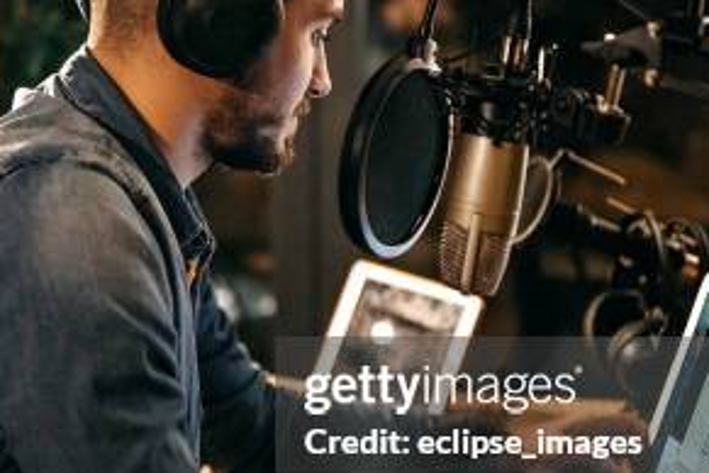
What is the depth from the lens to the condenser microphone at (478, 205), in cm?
153.8
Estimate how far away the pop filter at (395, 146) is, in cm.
150.6
